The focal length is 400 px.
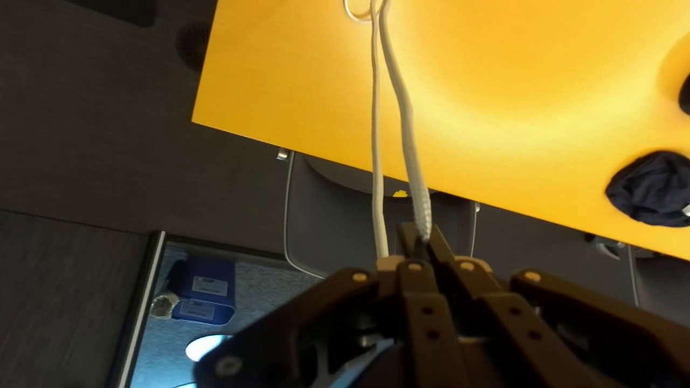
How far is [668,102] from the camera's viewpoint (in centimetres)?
82.8

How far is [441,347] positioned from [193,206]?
7.472ft

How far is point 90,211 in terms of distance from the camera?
2122 millimetres

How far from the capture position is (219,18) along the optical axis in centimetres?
61.6

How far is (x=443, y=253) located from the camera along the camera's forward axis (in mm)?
139

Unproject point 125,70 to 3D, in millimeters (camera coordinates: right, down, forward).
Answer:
(-896, -508, 1603)

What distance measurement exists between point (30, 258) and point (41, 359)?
0.526 m

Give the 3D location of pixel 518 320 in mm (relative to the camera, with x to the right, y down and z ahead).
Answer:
(41, 30, 94)

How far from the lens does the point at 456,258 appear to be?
13.4cm

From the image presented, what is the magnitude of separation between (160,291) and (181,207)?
538 mm

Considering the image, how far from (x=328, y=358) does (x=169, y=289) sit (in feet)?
8.195

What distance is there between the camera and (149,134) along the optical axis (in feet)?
5.981

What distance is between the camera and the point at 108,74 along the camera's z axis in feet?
5.267

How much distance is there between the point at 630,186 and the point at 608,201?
0.100 meters

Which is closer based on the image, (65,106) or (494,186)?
(494,186)

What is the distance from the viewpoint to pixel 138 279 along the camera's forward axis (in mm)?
2236

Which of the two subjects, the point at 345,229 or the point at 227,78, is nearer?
the point at 227,78

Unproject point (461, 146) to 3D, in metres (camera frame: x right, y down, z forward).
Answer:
(0.248, -0.108, 0.858)

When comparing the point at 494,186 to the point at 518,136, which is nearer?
the point at 518,136

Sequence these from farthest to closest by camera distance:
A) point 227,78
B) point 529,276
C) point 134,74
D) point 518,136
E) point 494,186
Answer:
point 134,74
point 494,186
point 518,136
point 227,78
point 529,276

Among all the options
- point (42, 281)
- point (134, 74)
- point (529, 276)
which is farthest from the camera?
point (42, 281)

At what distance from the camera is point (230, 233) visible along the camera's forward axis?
239.0cm

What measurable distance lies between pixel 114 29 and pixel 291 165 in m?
1.182
